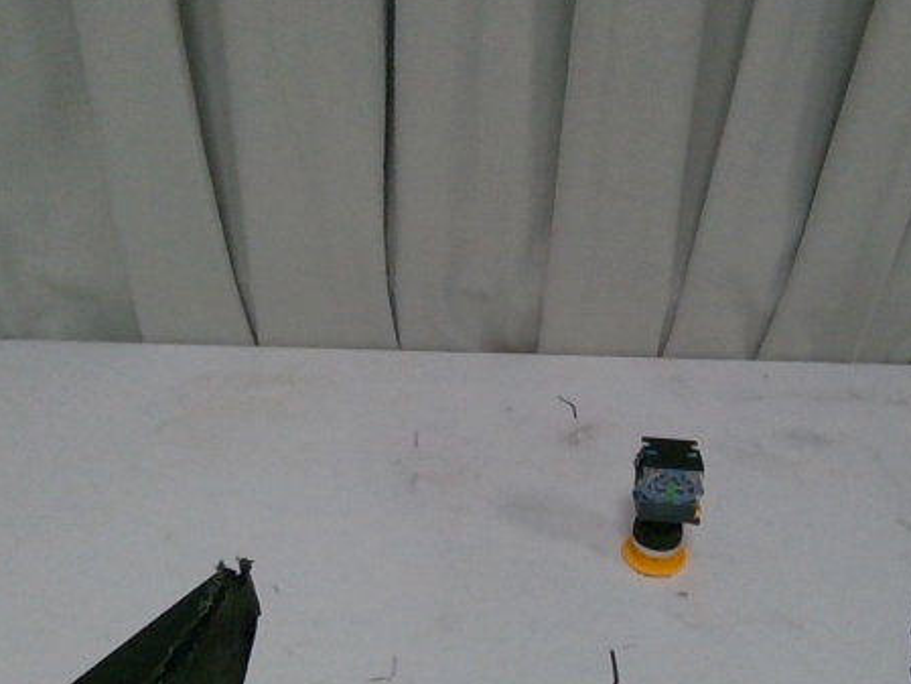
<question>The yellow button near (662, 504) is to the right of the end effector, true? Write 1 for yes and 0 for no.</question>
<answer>1</answer>
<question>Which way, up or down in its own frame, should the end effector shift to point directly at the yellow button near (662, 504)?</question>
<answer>Down</answer>
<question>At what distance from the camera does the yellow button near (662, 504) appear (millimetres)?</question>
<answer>About 449 mm</answer>
